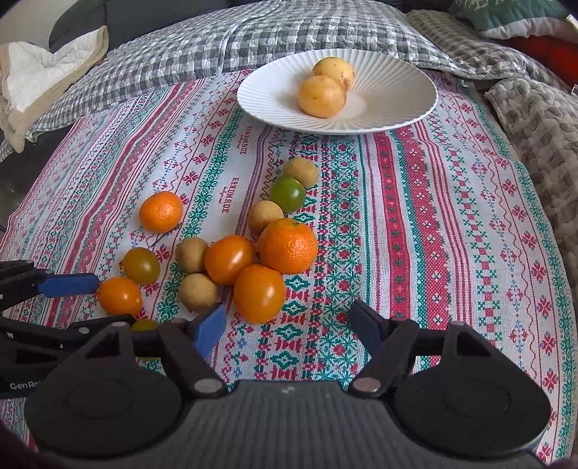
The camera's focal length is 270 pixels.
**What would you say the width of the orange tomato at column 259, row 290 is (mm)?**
about 31 millimeters

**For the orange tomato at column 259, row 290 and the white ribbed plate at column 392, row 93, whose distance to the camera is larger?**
the white ribbed plate

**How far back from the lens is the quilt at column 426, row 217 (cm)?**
about 18.6 centimeters

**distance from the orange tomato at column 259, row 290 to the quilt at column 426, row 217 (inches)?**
about 5.3 inches

